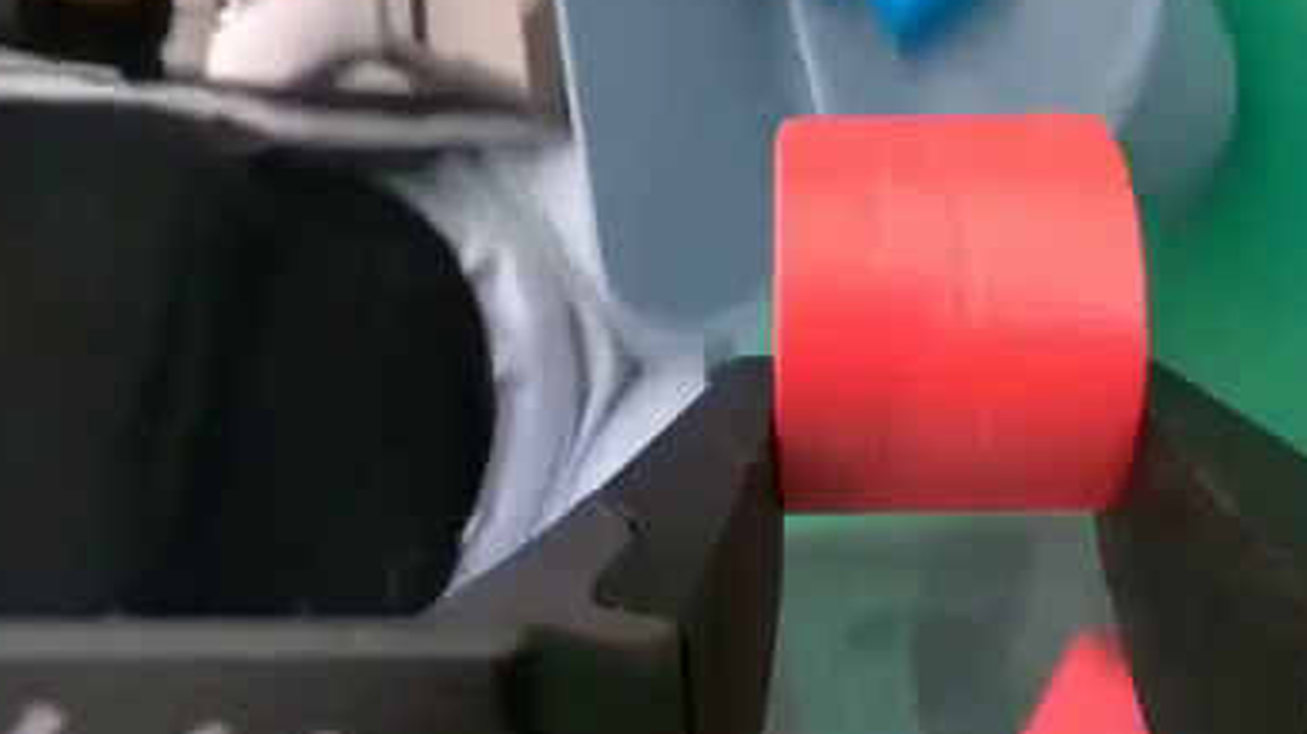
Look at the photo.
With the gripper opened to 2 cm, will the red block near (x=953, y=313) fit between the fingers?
no
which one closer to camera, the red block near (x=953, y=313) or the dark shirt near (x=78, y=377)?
the red block
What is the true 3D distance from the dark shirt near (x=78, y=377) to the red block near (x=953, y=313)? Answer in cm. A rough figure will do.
53 cm
